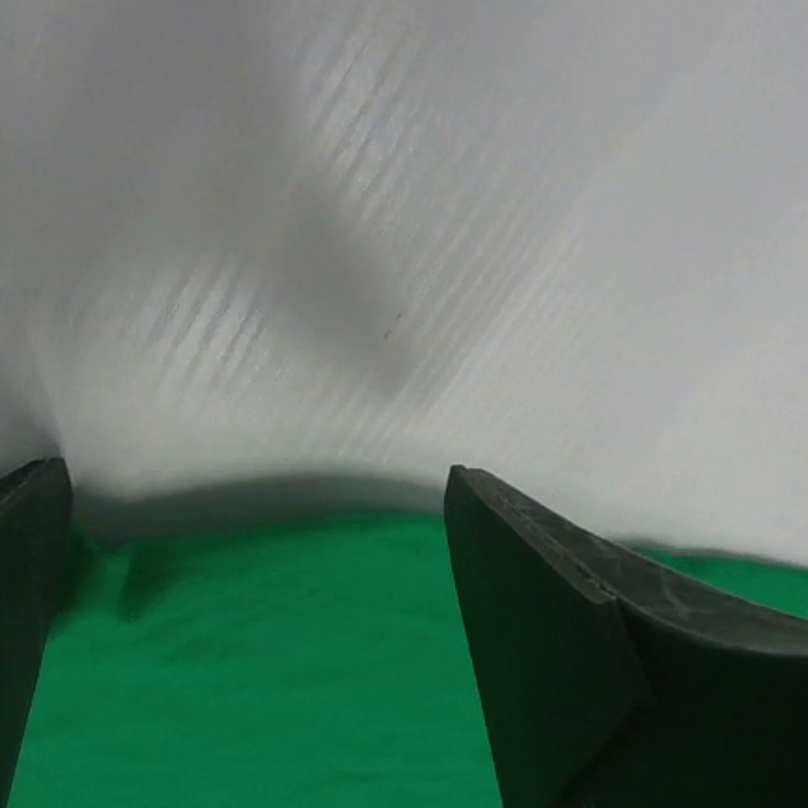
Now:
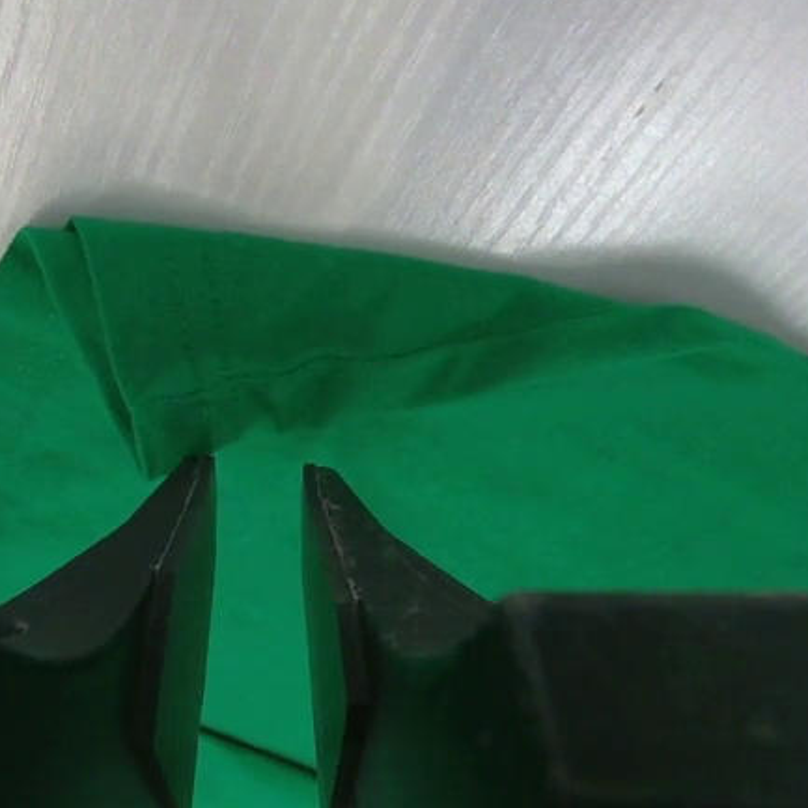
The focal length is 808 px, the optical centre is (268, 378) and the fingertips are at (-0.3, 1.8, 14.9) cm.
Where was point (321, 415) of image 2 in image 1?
[140, 604]
